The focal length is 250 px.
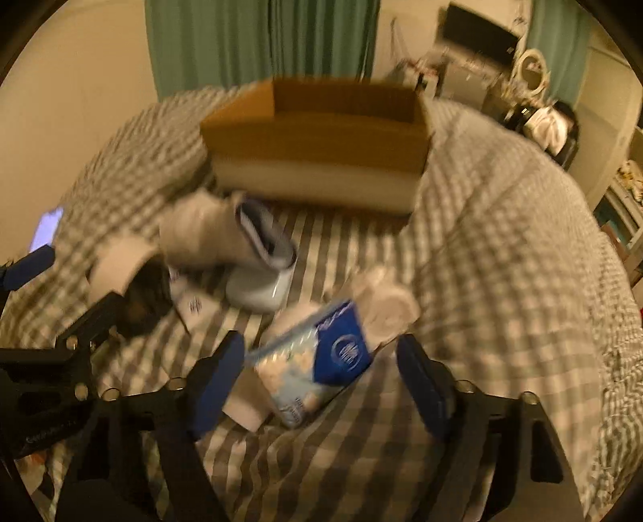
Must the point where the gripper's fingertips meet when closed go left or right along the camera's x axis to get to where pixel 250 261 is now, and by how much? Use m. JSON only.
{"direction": "left", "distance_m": 0.045}

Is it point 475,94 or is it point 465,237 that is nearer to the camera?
point 465,237

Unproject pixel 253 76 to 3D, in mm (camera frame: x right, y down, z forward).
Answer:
(-488, -1406, 1340)

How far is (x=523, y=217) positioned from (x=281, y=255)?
21.8 cm

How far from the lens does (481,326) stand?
4.33 inches

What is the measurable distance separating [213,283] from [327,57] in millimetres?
2188

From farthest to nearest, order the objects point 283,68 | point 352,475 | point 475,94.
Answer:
point 283,68
point 475,94
point 352,475

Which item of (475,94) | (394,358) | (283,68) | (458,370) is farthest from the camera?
(283,68)

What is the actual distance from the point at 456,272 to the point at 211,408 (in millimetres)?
181

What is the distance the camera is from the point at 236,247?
0.149 meters

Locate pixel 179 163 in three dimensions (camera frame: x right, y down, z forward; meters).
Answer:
(-0.182, -0.138, 0.260)

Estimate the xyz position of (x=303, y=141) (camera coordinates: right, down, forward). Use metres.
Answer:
(-0.014, -0.099, 0.172)

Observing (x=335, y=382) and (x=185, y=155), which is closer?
(x=335, y=382)

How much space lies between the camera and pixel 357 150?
6.66 inches

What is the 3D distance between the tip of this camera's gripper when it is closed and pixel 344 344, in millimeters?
18

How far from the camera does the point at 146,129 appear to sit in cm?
34.0

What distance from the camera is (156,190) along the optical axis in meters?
0.219

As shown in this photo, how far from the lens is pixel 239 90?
1.622 ft

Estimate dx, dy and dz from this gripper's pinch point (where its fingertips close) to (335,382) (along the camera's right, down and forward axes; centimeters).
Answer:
(0.7, 2.8, 0.5)

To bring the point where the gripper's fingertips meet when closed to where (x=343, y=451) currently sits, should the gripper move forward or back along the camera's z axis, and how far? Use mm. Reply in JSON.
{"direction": "back", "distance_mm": 49}

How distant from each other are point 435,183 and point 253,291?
23.9cm

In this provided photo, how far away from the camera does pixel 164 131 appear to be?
0.330 meters

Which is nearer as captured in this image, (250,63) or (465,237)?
(465,237)

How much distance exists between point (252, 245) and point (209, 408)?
8.9 centimetres

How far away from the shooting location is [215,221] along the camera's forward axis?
0.152m

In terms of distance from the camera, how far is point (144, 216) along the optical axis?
7.68 inches

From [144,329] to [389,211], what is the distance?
22.9 centimetres
